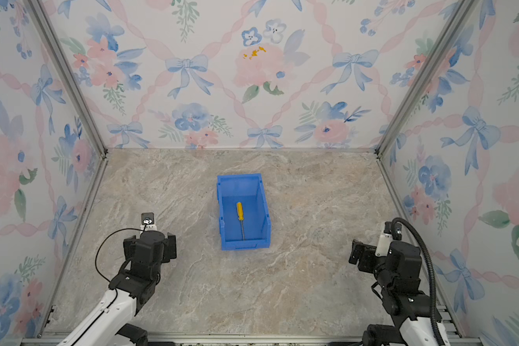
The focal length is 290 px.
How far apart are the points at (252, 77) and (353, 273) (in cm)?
71.7
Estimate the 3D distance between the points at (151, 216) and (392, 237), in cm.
59.5
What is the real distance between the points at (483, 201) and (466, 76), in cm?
35.9
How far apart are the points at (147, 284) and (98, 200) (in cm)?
56.1
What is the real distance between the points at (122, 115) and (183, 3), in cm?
47.5
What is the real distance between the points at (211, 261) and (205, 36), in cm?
70.6
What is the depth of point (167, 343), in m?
0.773
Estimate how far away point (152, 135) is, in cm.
120.7
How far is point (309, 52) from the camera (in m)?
0.941
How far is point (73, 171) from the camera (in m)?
1.055
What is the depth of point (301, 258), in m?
0.931
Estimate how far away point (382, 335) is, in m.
0.674
